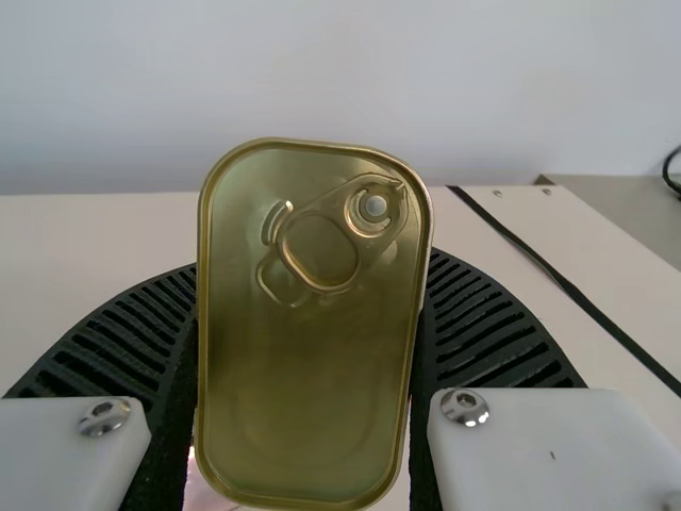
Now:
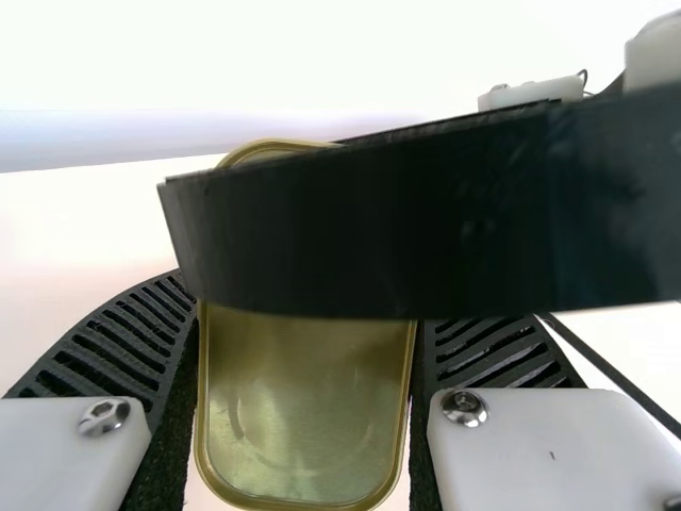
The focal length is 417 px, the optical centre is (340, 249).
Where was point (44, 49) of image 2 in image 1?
[161, 62]
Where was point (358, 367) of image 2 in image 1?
moved
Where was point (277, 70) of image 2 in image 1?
[395, 102]
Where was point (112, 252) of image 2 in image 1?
hidden
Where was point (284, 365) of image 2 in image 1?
moved
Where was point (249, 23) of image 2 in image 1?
[376, 48]
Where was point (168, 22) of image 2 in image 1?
[293, 40]
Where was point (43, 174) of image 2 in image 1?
[138, 197]
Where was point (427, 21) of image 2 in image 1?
[561, 59]
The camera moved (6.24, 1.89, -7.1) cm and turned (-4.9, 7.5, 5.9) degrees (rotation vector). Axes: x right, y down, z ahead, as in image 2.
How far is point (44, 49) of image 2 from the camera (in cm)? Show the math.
Match in image 1: (161, 62)
Lens distortion: small
Without the rotation = (161, 62) rotated by (4.9, -7.5, -5.9) degrees = (59, 26)
Parallax in y = 26 - 49 = -23 px
Pixels from centre = 26 - 249 = -223 px
Depth = (focal length * move down - pixels from centre * move ahead) / parallax = (417 * 1.89 - (-223) * (-7.1)) / (-23) = (788.13 - 1583.3) / (-23) = -795.17 / (-23) = 34.6 cm
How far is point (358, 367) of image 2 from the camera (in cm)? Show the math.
Match in image 1: it moved, so can't triangulate
Depth by eye ≈ 10.3 cm
